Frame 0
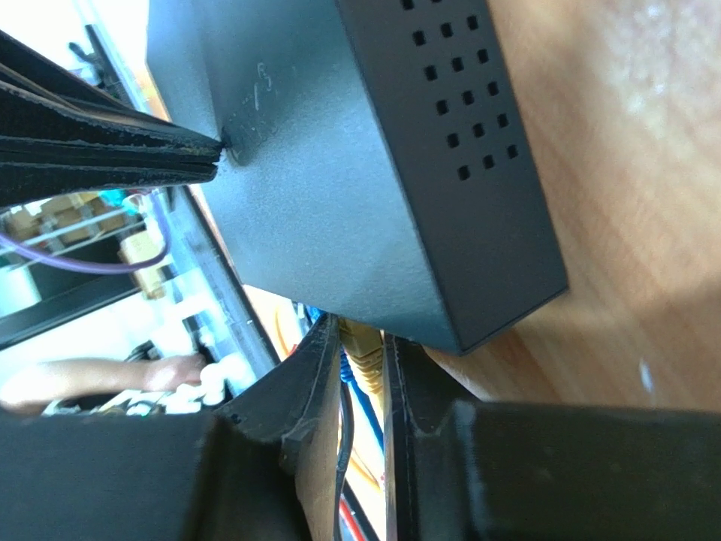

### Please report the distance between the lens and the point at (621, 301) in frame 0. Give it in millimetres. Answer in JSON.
{"estimate_mm": 75}

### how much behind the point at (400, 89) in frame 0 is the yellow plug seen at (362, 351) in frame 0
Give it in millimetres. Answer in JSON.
{"estimate_mm": 67}

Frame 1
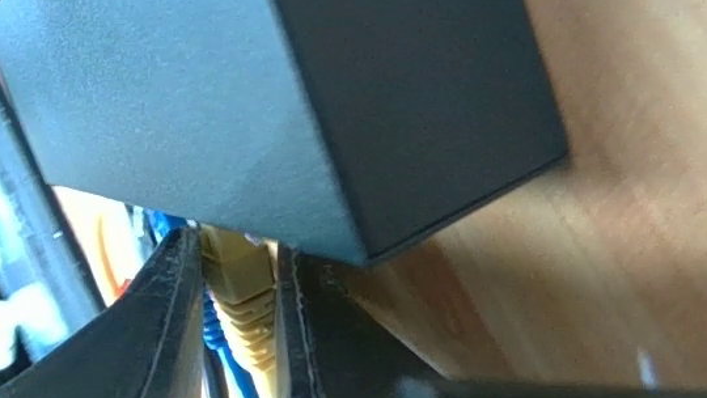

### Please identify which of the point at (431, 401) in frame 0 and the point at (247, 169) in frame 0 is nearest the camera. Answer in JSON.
{"estimate": "point at (431, 401) in frame 0"}

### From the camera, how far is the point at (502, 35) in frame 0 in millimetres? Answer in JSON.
{"estimate_mm": 74}

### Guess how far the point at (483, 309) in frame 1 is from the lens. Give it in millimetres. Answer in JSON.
{"estimate_mm": 112}

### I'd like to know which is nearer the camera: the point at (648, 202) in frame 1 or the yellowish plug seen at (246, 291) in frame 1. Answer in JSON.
{"estimate": "point at (648, 202) in frame 1"}

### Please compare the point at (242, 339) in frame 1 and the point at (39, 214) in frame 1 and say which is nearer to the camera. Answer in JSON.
{"estimate": "point at (242, 339) in frame 1"}

